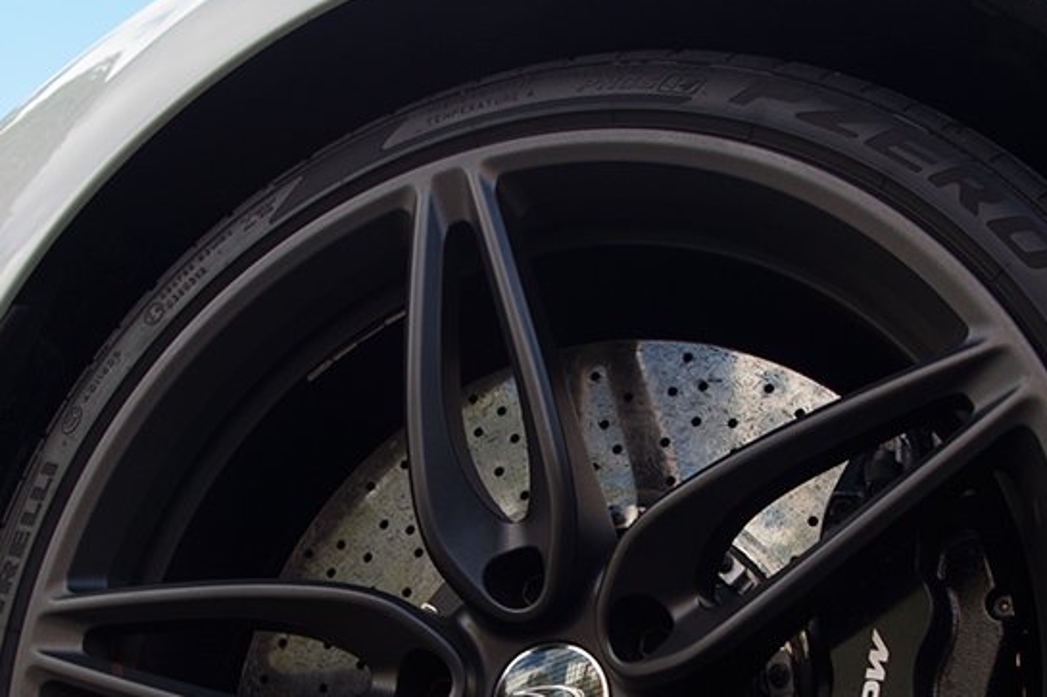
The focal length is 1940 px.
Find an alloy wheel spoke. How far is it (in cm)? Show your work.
Location: (442, 421)
Edges: (446, 168), (527, 615)
Apparent size = √((527 - 446)² + (615 - 168)²) = 454 px
Actual size ≈ 20.8 cm
Depth = focal length × actual size / apparent size = 1940 × 20.8 / 454 = 88.9 cm
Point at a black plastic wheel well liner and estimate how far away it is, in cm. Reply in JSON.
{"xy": [1011, 102], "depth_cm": 90.4}
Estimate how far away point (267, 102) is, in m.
0.99
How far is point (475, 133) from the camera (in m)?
0.91
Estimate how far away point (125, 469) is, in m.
0.94
